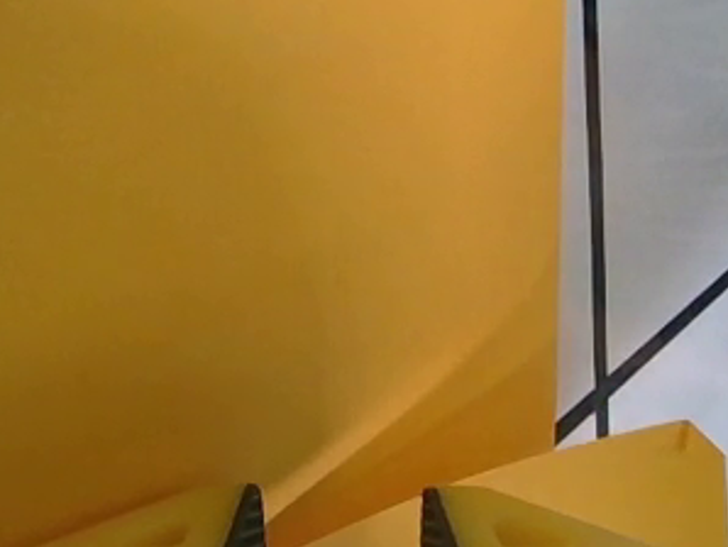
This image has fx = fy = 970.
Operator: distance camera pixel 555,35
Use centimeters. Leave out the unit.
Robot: 12.2
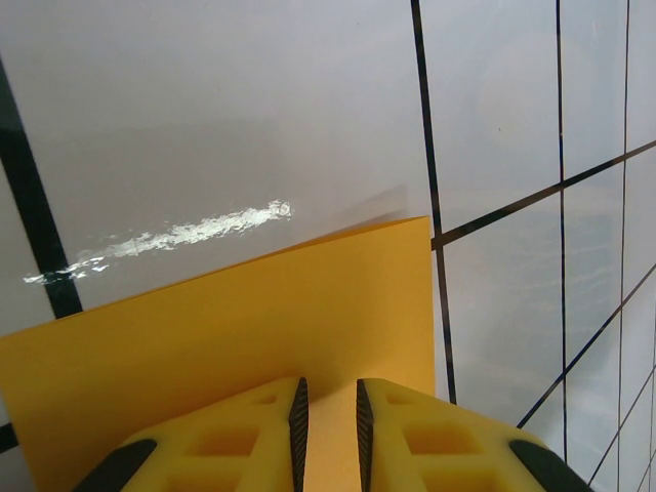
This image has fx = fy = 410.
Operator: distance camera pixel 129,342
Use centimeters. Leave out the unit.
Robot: 7.0
